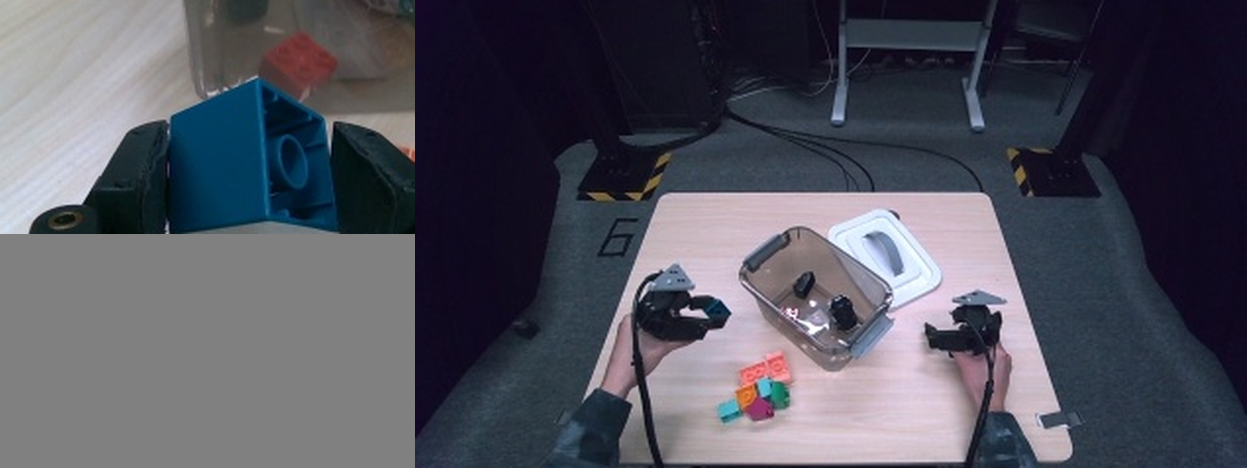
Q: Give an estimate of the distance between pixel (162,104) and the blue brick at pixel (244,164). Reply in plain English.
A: Straight-line distance, pixel (162,104) to the blue brick at pixel (244,164): 157 mm.
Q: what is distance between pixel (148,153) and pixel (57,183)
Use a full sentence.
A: The vector from pixel (148,153) to pixel (57,183) has a length of 145 mm.
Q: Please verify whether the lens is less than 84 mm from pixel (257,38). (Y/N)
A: N.
